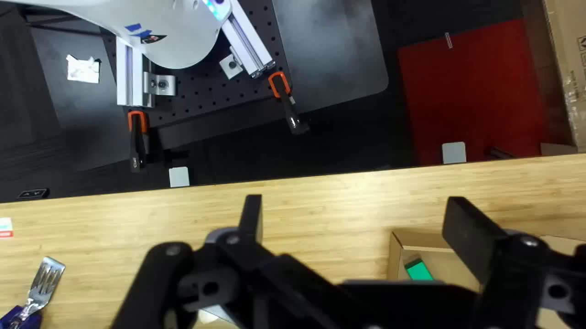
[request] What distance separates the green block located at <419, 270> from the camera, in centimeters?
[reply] 52.9 cm.
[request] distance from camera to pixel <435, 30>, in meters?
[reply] 1.274 m.
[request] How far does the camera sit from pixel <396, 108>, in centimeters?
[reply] 131.5 cm.
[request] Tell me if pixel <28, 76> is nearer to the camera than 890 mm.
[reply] No.
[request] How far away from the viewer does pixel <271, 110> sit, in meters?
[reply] 0.596 m.
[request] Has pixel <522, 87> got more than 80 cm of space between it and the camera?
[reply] Yes.
